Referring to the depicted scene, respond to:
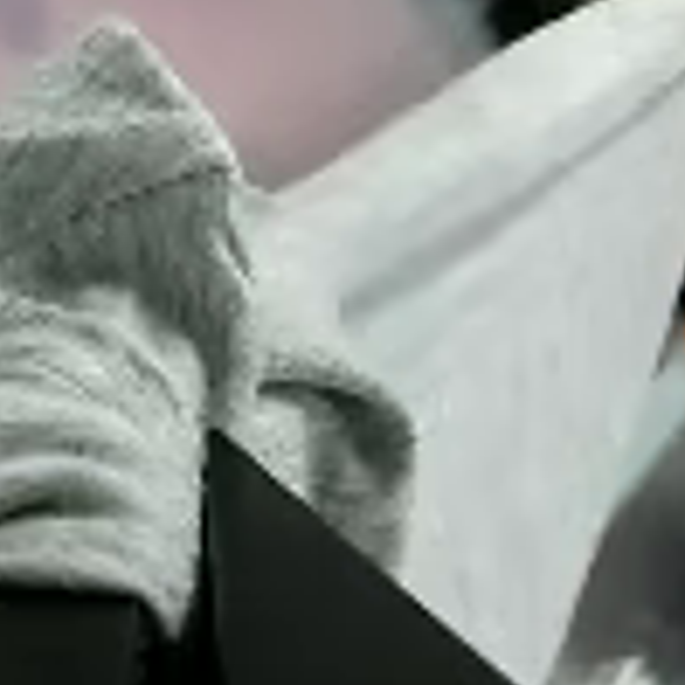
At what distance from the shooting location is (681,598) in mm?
1097

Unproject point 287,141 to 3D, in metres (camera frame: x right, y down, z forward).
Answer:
(-0.033, -0.119, 0.982)

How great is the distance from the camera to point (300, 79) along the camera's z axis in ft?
3.363

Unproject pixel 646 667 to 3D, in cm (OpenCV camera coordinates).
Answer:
(17.3, 18.6, 98.9)

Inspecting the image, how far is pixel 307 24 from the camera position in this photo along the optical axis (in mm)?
1060

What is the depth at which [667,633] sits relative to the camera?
1066 mm

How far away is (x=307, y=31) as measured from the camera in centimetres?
105.7

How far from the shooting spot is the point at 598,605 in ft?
3.337

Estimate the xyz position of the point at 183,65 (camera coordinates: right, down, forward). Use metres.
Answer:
(-0.090, -0.157, 0.934)

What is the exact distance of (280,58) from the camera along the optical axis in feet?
3.342

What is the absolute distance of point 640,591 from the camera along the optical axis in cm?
106.0

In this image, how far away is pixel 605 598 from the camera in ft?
3.363
